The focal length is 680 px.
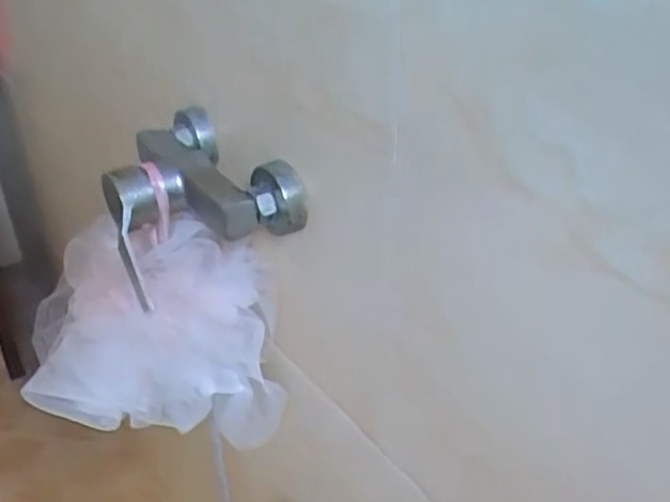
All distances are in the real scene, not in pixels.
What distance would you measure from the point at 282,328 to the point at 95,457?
106.7 cm

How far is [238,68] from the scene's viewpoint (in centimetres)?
53.5

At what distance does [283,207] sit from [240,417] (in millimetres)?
206

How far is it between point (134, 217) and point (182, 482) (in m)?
1.016

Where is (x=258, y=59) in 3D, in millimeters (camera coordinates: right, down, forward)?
(-56, -140, 497)

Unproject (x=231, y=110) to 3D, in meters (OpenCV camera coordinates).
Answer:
(-0.096, -0.130, 0.631)

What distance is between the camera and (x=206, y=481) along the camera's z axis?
140.9 centimetres

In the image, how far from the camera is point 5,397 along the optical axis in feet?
5.562

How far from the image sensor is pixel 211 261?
589mm

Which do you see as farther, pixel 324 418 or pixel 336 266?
pixel 324 418

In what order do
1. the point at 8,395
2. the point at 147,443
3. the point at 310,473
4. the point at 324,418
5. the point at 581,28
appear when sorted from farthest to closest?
the point at 8,395, the point at 147,443, the point at 310,473, the point at 324,418, the point at 581,28

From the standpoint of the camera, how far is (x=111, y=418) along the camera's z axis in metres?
0.574

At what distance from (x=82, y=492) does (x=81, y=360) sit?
1.049m

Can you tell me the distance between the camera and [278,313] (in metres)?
0.611

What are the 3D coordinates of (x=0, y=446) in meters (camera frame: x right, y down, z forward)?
(-0.769, 0.451, 1.580)

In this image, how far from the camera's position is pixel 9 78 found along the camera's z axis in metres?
1.381

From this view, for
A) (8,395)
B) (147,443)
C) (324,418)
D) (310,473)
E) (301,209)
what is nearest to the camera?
(301,209)

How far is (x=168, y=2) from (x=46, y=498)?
1.278 m

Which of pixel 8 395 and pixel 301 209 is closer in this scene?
pixel 301 209

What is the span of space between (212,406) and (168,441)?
901 millimetres

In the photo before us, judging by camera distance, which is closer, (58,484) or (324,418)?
(324,418)

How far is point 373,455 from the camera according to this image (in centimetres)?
60.3

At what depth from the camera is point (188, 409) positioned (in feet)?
1.959
